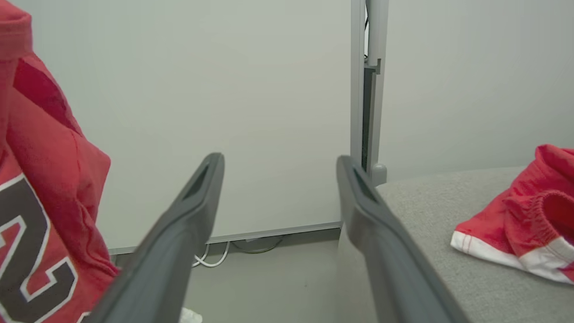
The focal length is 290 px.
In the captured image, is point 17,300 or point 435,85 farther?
point 435,85

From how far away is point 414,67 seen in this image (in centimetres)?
62.7

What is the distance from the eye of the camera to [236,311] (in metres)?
0.66

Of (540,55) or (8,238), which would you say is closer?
(8,238)

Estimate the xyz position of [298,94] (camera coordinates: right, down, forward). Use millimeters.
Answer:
(24, -149, 627)

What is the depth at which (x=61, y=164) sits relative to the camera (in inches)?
6.28

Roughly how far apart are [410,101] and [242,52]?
40.1 cm

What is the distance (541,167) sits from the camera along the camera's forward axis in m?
0.29

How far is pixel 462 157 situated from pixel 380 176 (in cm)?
22.4

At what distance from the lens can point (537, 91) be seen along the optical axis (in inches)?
26.54

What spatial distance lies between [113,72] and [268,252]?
59.5cm

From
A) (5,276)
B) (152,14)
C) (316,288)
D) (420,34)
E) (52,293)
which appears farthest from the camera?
(316,288)

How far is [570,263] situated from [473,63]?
21.29 inches

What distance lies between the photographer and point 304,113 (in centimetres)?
64.8

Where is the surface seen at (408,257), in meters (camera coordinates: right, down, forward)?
(0.028, 0.022, 0.067)

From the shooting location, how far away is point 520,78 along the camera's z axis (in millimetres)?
656

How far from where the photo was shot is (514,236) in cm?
26.6

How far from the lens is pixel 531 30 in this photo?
0.61m

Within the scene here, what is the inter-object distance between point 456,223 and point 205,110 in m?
0.51

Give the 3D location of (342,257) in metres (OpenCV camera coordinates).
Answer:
(0.089, 0.155, 0.470)

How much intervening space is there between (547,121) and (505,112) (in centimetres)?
13.4

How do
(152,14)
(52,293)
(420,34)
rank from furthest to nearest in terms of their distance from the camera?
(420,34)
(152,14)
(52,293)

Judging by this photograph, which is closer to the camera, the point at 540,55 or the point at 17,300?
the point at 17,300
